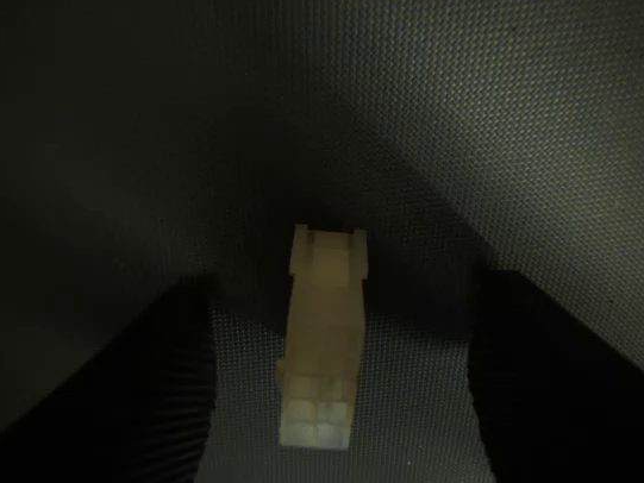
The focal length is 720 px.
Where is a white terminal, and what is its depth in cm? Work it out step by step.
Position in the image: (323, 337)
Edges: (307, 448), (336, 232)
Span in the image = √((336 - 307)² + (448 - 232)²) = 218 px
True span ≈ 3.5 cm
Depth = focal length · true span / span in the image = 720 · 3.5 / 218 = 11.6 cm
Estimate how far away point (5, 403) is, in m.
0.14
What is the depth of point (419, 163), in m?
0.12
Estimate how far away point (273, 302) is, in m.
0.13
